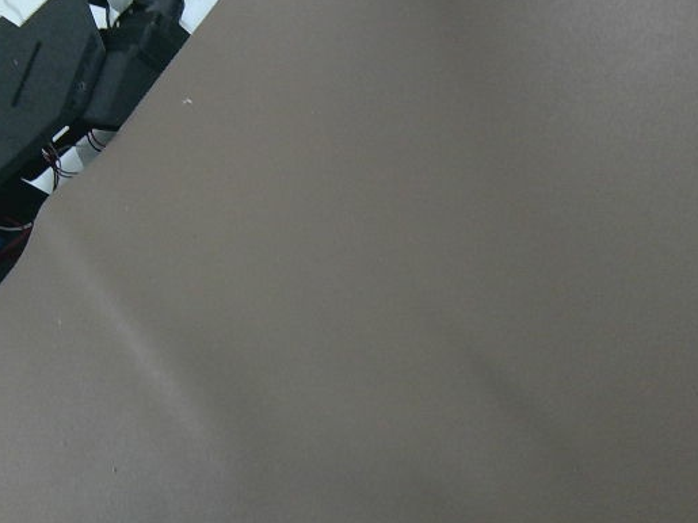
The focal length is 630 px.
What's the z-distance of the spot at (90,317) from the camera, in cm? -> 40.6 cm.
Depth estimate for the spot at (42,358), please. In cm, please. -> 42.2 cm.
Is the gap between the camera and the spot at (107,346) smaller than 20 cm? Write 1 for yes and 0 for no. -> 0
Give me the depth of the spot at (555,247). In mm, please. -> 270 mm.
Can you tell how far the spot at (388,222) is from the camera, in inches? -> 12.3 in.
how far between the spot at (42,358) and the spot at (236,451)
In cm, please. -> 17.9 cm.
